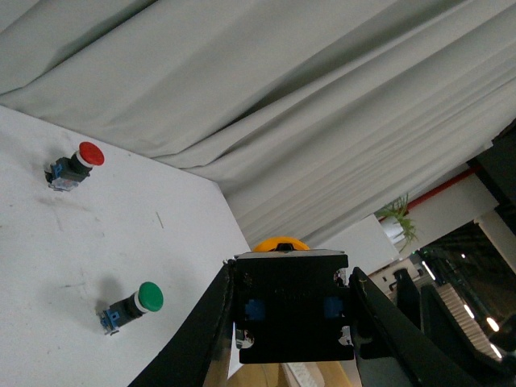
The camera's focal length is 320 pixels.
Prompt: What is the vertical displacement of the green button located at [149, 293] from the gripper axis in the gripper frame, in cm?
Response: 22.4 cm down

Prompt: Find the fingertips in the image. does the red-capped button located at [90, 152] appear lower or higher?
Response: higher

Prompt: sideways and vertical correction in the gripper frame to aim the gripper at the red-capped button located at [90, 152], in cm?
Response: 23.4 cm left / 9.3 cm down

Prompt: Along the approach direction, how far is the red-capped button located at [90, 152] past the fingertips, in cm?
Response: 32.7 cm

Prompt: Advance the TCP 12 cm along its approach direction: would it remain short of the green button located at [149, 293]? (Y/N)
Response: Y

